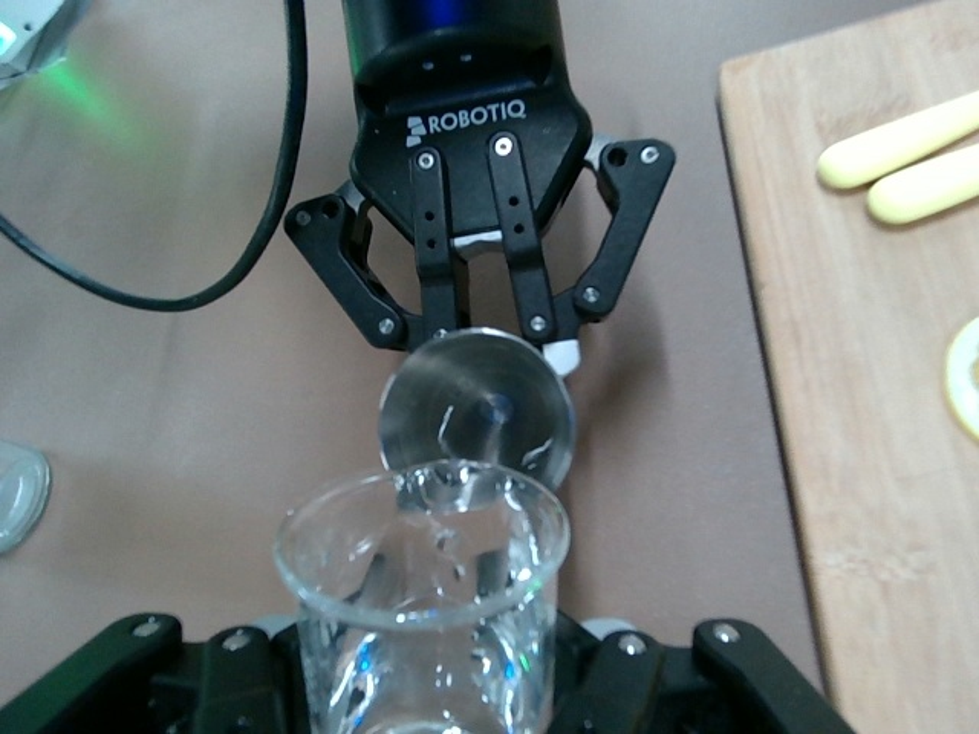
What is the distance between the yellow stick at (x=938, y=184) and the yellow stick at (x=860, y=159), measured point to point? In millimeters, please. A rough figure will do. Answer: 29mm.
